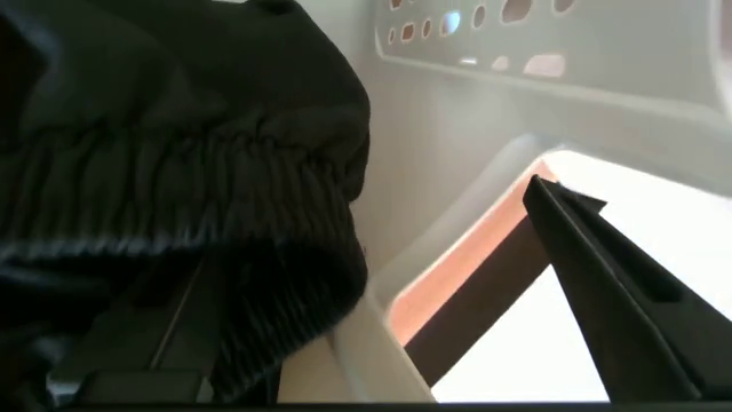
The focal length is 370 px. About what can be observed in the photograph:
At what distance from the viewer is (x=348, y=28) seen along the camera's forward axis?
1.295ft

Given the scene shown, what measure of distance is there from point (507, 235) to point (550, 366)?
194 millimetres

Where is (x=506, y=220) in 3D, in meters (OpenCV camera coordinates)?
(0.214, 0.022, 0.558)

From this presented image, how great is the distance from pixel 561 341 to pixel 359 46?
15.40 inches

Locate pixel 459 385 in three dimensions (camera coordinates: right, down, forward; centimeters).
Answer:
(12.3, 22.9, 47.2)

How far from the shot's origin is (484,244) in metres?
0.565

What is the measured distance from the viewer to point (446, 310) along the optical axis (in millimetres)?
553

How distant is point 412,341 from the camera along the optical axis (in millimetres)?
561

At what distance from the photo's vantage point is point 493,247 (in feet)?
1.805

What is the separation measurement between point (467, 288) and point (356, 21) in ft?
1.276

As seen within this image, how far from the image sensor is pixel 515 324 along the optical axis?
0.467m

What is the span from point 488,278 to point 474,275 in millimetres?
26

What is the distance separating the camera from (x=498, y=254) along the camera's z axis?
1.781ft

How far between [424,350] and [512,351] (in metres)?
0.134

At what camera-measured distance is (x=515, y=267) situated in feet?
1.686

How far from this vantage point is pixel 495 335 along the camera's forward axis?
0.477 metres

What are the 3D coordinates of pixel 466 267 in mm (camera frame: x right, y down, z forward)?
(155, 93, 561)

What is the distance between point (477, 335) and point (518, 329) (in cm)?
5.7
